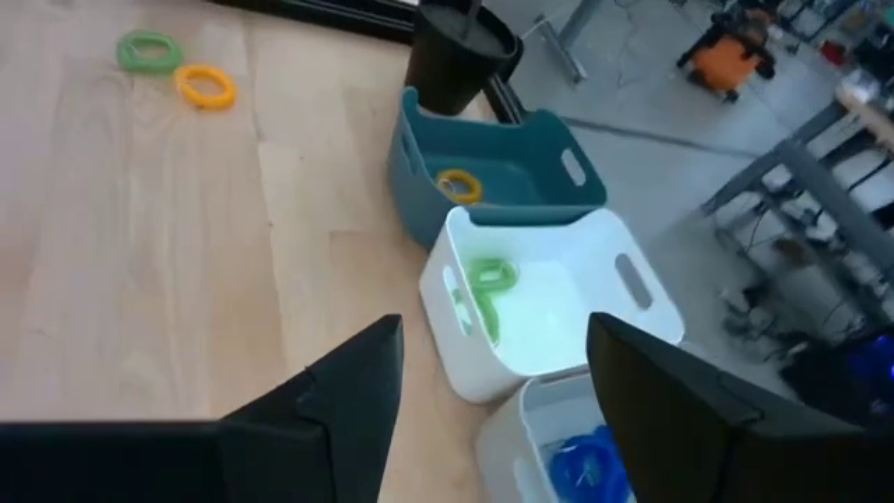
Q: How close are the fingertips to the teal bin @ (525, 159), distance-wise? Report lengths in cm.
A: ~43.7 cm
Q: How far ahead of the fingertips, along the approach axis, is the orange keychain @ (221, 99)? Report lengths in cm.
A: ~33.2 cm
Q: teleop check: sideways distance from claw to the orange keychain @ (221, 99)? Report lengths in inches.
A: left by 8.5 in
